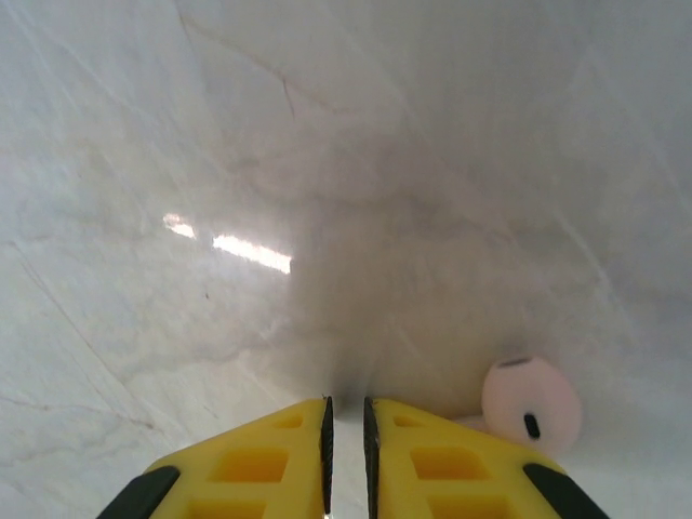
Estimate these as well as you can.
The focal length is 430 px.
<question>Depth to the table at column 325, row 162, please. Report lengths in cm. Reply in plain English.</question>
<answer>The camera sees the table at column 325, row 162 at a depth of 6.8 centimeters.</answer>
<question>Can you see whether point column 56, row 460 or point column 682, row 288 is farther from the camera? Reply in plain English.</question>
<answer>Comparing point column 682, row 288 and point column 56, row 460, the more distant object is point column 56, row 460.</answer>
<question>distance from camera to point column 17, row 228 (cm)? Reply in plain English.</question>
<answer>The camera depth at point column 17, row 228 is 9.2 centimeters.</answer>
